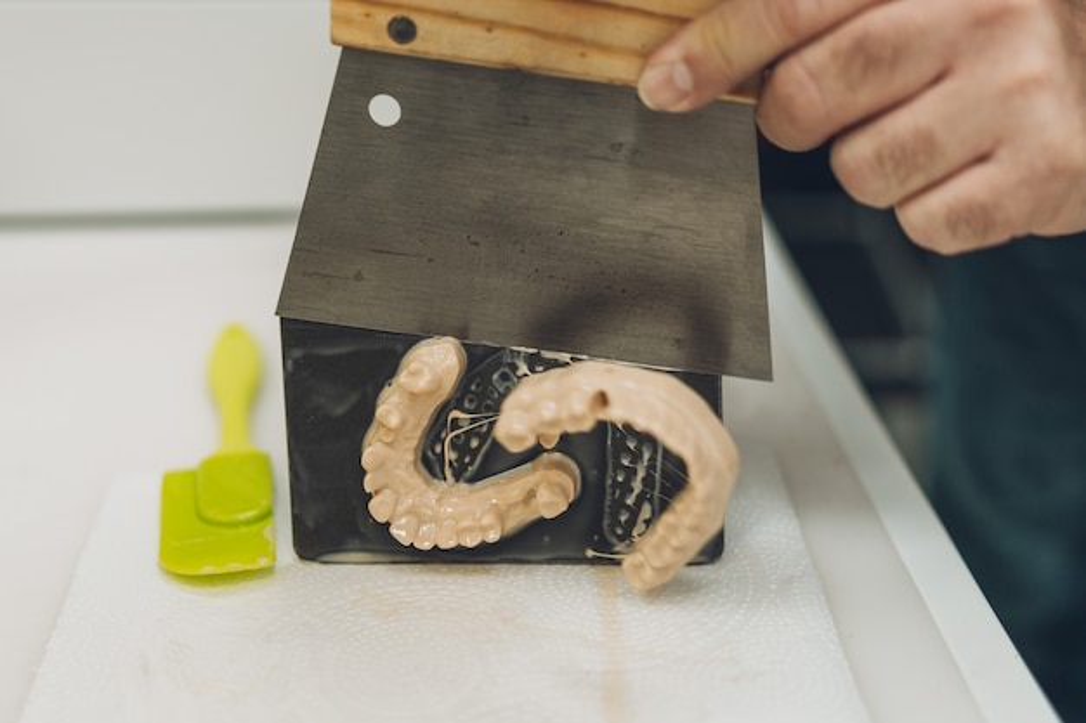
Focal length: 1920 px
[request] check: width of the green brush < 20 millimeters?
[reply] no
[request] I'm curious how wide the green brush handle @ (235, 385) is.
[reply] 17 millimeters
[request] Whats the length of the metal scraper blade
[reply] 139 millimeters
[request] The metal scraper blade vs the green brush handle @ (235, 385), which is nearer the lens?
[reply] the metal scraper blade
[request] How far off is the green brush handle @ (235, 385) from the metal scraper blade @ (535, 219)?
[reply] 173 millimeters
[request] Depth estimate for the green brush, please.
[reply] 649 millimeters
